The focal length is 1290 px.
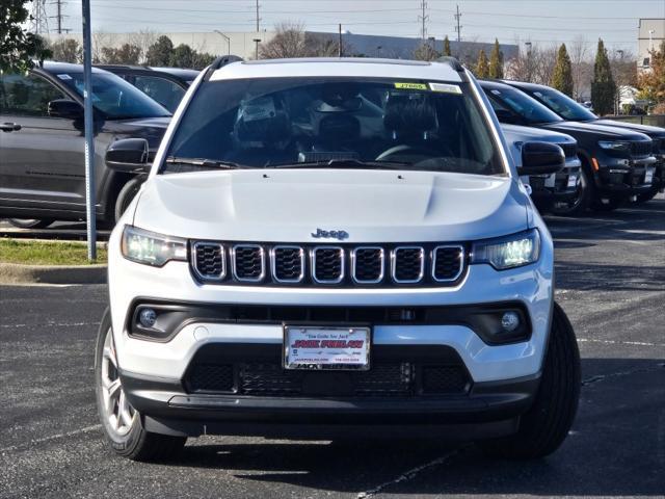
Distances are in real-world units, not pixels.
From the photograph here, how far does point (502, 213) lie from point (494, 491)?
1117 mm

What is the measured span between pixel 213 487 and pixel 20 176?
29.3 ft

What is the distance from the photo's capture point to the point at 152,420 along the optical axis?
5156 millimetres

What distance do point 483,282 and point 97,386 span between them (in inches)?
74.7

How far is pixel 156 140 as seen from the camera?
42.2ft

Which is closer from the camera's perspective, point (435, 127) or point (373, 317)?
point (373, 317)

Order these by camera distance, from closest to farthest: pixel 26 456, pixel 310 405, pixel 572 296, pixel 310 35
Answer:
pixel 310 405 < pixel 26 456 < pixel 572 296 < pixel 310 35

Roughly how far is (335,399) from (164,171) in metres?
1.78

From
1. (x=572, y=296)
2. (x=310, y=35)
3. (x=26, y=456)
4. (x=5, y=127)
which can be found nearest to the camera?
(x=26, y=456)

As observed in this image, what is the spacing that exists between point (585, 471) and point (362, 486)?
38.7 inches

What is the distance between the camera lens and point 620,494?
5.18 metres

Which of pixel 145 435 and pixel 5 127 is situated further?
pixel 5 127

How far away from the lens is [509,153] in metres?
6.10

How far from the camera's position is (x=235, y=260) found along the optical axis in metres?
4.90

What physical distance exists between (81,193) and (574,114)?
30.5 feet

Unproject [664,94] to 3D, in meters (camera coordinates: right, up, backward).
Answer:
(14.95, 7.00, -58.09)

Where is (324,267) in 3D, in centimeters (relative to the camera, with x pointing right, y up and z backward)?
(-3, -7, -488)

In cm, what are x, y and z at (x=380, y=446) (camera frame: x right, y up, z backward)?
(22, -91, -593)

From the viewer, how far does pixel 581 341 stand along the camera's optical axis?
868 cm

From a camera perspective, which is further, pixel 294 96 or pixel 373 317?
pixel 294 96

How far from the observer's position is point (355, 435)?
16.1 ft

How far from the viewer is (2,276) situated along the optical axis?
11.3m

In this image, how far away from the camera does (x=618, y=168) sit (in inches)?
713
